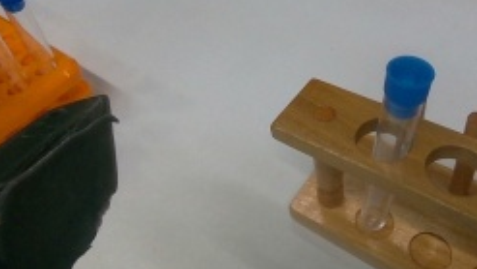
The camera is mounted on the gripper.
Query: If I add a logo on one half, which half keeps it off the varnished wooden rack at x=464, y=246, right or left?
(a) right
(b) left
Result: (b)
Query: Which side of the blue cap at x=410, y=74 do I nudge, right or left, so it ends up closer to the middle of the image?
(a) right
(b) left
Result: (a)
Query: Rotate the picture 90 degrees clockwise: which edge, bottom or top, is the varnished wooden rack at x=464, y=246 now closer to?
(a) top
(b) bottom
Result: (b)
